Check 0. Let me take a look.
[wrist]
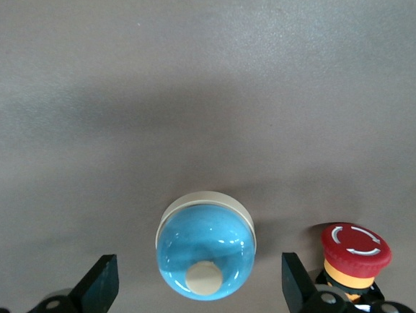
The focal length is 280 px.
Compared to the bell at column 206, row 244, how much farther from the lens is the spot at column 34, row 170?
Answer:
Close to 2.9 cm.
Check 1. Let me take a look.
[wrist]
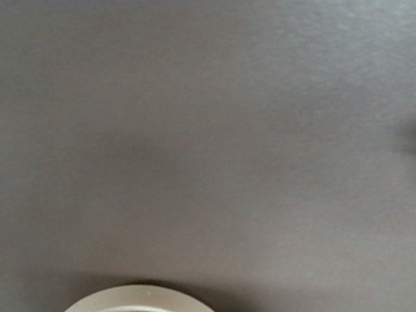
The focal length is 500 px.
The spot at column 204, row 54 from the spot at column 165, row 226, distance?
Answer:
Estimated: 5.0 cm.
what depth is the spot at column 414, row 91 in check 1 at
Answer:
The depth is 13.9 cm.
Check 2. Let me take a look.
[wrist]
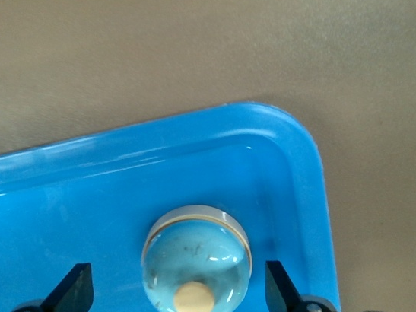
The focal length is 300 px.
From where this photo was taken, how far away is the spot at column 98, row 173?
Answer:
Close to 17.3 cm.
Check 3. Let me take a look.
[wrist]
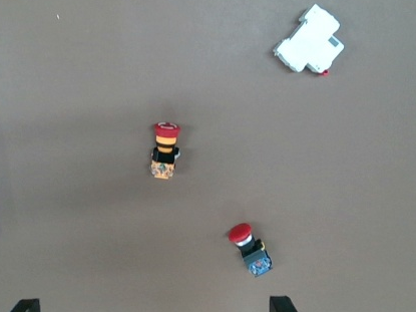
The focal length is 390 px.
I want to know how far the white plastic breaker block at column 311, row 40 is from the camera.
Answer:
Its depth is about 51.5 cm.
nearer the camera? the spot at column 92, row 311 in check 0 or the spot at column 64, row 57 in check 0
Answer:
I'd say the spot at column 92, row 311 in check 0.
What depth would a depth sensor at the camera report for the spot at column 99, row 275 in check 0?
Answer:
About 12.9 cm from the camera.
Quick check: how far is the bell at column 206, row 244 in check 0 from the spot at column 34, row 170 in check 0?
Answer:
roughly 11.9 cm
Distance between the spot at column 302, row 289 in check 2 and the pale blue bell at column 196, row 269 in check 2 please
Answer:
I get 6.4 cm.
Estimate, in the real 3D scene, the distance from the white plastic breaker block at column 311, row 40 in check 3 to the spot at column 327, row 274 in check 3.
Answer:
Just about 36.4 cm.
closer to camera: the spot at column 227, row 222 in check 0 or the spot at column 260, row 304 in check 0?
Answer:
Should be the spot at column 227, row 222 in check 0.
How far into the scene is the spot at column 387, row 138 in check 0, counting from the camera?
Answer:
I'd estimate 16.4 cm.
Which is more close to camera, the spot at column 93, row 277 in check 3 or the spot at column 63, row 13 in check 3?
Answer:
The closer one is the spot at column 63, row 13 in check 3.
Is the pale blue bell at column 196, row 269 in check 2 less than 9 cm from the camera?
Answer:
No
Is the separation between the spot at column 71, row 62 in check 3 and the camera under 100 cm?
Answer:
Yes
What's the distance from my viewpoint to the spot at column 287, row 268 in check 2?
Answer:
About 17.7 cm.
